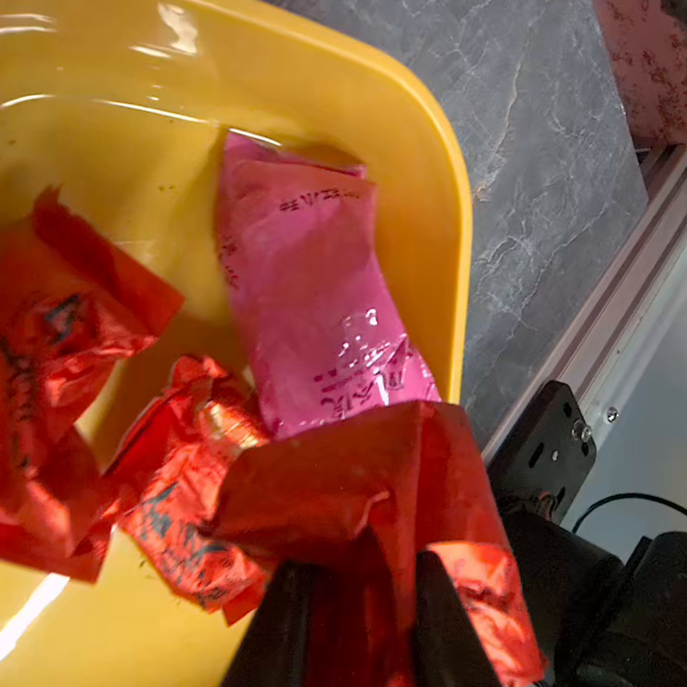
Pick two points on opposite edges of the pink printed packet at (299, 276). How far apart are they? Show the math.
Physical span ~ 5.0 cm
Edge pixels: (229, 296), (375, 255)
Apparent span = sqrt((375 - 229)**2 + (296 - 255)**2) = 152 px
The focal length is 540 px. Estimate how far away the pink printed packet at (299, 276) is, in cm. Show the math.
Depth = focal length * physical span / apparent span = 540 * 5.0 / 152 = 17.8 cm
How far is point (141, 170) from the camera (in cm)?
17.8
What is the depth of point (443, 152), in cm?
17.5
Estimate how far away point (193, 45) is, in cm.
14.8
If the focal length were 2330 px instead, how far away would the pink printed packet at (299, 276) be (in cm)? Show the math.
Depth = focal length * physical span / apparent span = 2330 * 5.0 / 152 = 76.6 cm
